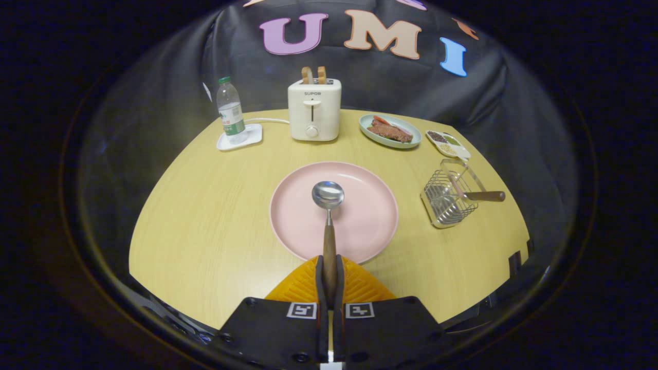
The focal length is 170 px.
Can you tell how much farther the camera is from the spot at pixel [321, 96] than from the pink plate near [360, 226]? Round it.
5 cm
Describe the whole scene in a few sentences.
A gripper holds a spoon with a metal bowl and a brown handle over a pink plate on a light wooden table. Around the plate are a bottle, a white toaster with bread in it, a plate of what looks like meat, a small sectioned dish and a wire basket. Colourful letters hang on a dark backdrop behind the table.
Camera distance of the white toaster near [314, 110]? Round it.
34 cm
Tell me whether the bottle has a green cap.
Yes, the bottle has a green cap.
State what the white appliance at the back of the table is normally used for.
It is a toaster, normally used for browning slices of bread.
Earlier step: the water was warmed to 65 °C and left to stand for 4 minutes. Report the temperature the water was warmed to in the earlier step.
The water was warmed to 65 °C.
